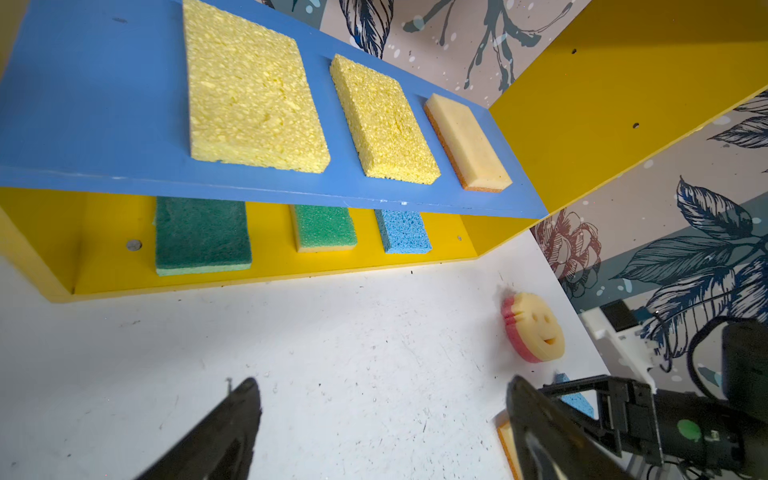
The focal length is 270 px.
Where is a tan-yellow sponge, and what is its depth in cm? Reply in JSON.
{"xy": [254, 122], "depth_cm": 15.9}
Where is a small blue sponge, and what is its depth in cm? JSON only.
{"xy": [401, 225], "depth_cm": 38.7}
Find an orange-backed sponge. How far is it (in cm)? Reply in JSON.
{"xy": [534, 332], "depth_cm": 42.8}
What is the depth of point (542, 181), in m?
0.397
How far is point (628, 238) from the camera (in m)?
0.587
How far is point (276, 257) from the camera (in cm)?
28.3
